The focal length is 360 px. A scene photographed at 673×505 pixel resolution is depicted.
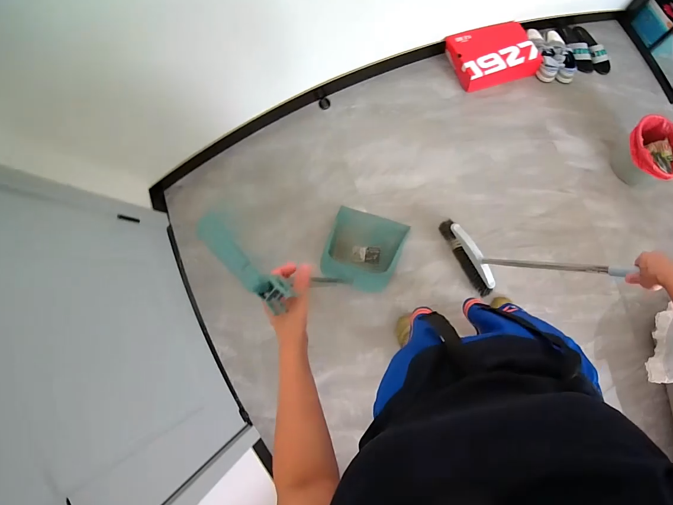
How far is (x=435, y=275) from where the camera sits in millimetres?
1269

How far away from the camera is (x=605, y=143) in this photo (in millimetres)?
1191

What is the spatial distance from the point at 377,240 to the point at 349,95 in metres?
0.62

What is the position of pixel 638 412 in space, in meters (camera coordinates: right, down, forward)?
(1.352, 0.752, 1.118)

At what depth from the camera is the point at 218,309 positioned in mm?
1422

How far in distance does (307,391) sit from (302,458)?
0.09 meters

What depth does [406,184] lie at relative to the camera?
51.05 inches

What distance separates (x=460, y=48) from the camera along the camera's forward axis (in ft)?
3.96

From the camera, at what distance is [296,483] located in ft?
1.20

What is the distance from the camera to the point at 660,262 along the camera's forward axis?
372mm

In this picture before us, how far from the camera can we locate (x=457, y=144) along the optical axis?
4.208 ft

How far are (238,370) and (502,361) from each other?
1.27 metres

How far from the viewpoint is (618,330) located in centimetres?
114.0

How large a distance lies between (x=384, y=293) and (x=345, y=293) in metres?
0.15

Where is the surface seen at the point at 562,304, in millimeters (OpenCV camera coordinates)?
(864, 198, 1194)

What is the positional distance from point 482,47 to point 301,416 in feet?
4.59

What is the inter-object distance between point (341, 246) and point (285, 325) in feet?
2.92

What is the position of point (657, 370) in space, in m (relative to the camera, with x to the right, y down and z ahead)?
(1.100, 0.416, 0.845)
